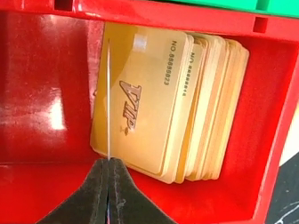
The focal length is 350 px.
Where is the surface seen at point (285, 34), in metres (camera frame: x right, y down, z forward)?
(0.063, -0.036, 0.170)

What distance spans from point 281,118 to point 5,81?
0.157 m

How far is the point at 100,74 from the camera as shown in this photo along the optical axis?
0.222 meters

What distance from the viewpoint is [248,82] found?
0.690ft

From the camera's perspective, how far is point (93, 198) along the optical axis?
0.315 ft

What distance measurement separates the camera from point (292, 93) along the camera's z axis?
0.604 ft

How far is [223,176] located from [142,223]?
156 mm

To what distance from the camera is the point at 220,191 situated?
223mm

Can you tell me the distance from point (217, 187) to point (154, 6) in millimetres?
129

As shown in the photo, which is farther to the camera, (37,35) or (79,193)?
(37,35)

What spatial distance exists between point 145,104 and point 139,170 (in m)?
0.043

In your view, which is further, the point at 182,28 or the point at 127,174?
the point at 182,28

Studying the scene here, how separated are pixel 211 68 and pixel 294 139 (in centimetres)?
10.1

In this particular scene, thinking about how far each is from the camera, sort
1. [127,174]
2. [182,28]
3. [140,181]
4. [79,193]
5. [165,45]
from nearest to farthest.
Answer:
1. [79,193]
2. [127,174]
3. [182,28]
4. [165,45]
5. [140,181]

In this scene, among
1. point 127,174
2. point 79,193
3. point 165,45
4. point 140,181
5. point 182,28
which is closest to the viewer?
point 79,193

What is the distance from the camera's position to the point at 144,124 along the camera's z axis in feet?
0.694

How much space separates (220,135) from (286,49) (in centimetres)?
6.5

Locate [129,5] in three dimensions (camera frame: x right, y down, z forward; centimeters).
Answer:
(-0.8, -4.2, 14.0)

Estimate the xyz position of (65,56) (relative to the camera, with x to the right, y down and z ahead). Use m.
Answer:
(-0.052, -0.034, 0.212)

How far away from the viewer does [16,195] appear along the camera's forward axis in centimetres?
18.6

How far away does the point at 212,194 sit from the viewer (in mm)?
220

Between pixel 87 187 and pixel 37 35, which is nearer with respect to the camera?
pixel 87 187

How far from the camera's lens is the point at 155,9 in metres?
0.144
